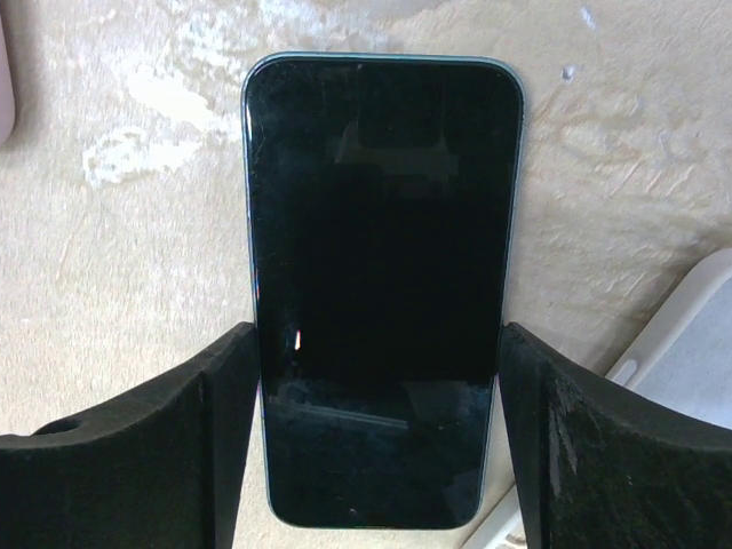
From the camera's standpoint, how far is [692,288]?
0.444 feet

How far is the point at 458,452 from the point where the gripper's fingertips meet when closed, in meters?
0.046

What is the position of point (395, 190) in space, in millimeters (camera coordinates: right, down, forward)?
(8, -22, 131)

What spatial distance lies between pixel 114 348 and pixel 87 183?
5.2cm

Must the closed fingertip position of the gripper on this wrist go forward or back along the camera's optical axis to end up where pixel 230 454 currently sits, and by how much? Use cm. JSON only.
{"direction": "back", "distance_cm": 3.4}

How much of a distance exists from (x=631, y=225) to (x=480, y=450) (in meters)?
0.081

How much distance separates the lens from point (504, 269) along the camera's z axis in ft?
0.451

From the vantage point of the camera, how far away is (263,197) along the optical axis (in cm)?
13.2

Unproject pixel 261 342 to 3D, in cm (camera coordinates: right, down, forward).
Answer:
(-3.0, 2.0, 14.4)

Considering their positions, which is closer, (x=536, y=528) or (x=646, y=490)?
(x=646, y=490)

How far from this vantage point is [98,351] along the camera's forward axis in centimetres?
16.1

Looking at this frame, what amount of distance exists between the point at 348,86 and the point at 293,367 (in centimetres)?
8.0

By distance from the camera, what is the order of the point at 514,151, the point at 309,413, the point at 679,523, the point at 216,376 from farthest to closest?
the point at 309,413, the point at 514,151, the point at 216,376, the point at 679,523

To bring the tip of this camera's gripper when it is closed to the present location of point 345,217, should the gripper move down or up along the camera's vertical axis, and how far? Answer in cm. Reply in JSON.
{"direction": "up", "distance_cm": 3.3}

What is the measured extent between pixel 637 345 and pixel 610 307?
0.015 meters

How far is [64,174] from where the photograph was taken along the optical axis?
0.142 metres

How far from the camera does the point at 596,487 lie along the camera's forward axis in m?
0.078

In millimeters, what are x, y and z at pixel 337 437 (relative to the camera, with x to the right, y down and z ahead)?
(-9, 51, 154)

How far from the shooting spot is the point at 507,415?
0.134m

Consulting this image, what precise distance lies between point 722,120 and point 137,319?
0.577ft

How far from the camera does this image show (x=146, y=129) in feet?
0.447

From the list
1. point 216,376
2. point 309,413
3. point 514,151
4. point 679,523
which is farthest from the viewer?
point 309,413

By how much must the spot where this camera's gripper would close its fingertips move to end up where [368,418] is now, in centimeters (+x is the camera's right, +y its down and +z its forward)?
(-0.3, 2.6, 0.2)

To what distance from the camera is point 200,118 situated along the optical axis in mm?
134

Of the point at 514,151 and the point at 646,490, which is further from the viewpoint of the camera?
the point at 514,151

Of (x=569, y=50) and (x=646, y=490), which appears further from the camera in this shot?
(x=569, y=50)

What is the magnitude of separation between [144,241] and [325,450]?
0.273 feet
